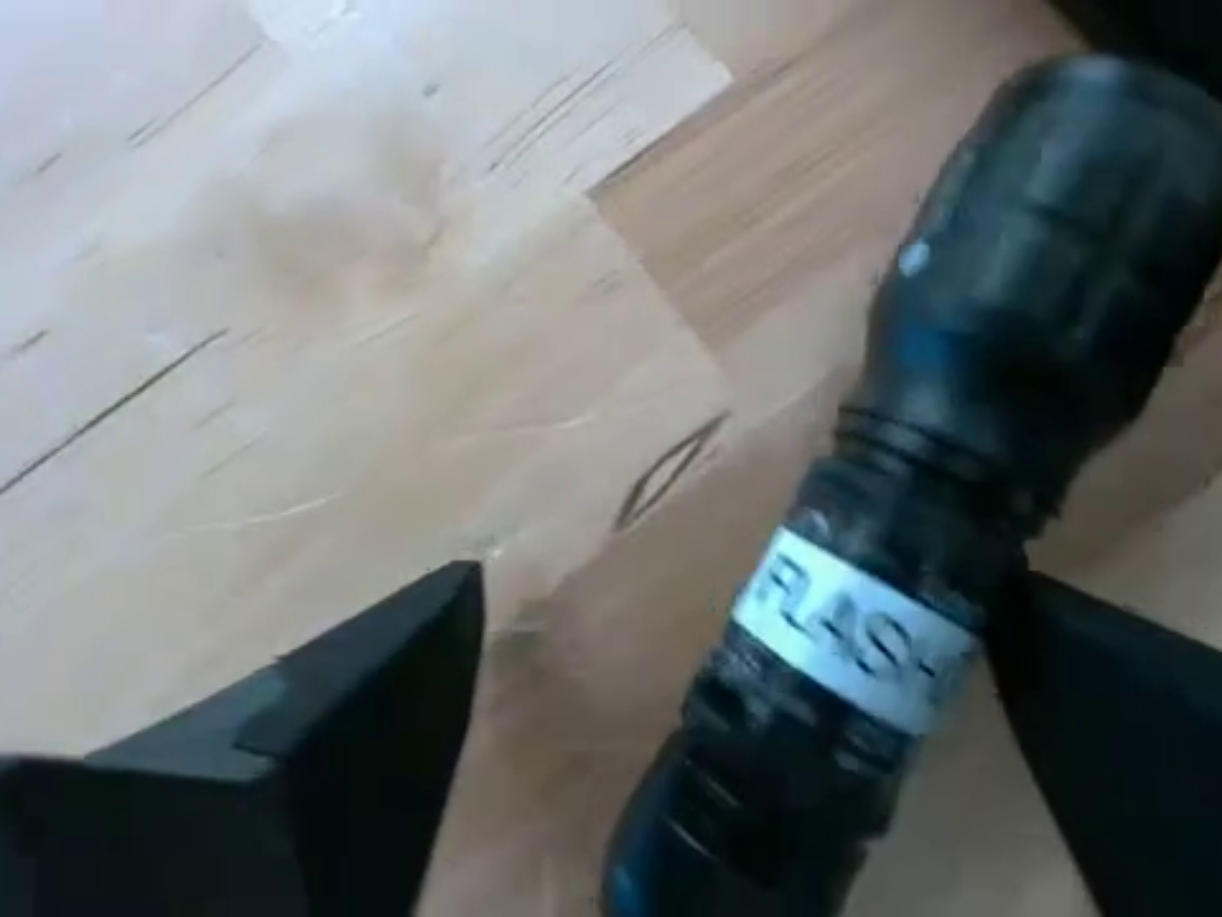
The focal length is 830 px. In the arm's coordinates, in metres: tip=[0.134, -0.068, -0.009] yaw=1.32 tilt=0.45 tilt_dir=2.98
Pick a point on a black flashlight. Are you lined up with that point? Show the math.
Black flashlight: at (930, 561)
Where the gripper would land: (754, 602)
Offset right in the picture ≈ 0.017 m
Offset up in the picture ≈ 0.006 m
Picture right, in the arm's axes = (cos(yaw), sin(yaw)) = (cos(1.32), sin(1.32)) = (0.248, 0.969)
Picture up, in the arm's axes = (-sin(yaw), cos(yaw)) = (-0.969, 0.248)
Move = offset right × picture right + offset up × picture up = 0.017 × (0.248, 0.969) + 0.006 × (-0.969, 0.248) = (-0.002, 0.018) m
New position = tip + move = (0.134, -0.068) + (-0.002, 0.018) = (0.132, -0.050) m
Length of the move = √((-0.002)² + 0.018²) = 0.018 m
Lined up (within 0.02 m)? 0.018 < 0.02, so yes
